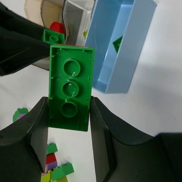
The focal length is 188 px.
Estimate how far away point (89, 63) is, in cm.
13.3
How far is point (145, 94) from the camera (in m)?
0.321
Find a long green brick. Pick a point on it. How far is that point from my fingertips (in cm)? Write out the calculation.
Where the fingertips would meet: at (69, 100), depth ≈ 14.9 cm
Long green brick: at (70, 85), depth ≈ 13.6 cm
Forward = object depth - fingertip depth = 13.6 - 14.9 = -1.3 cm
Right of the fingertips ≈ 0.1 cm
Down from the fingertips ≈ -1.3 cm
Distance = √(forward² + right² + down²) = √((-1.3)² + 0.1² + (-1.3)²) = 1.8 cm
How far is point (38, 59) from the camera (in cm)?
27.0
